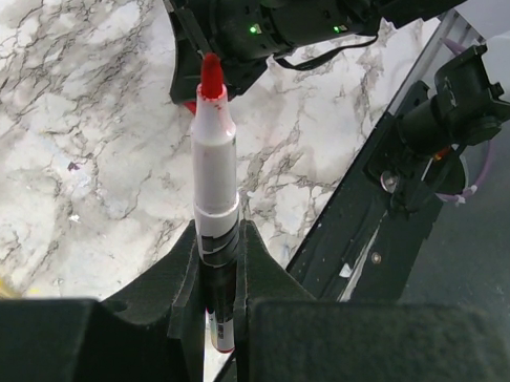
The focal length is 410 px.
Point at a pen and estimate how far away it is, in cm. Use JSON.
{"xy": [213, 127], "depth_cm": 7.6}
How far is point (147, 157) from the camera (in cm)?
38.3
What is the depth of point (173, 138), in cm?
40.1
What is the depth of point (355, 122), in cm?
51.1
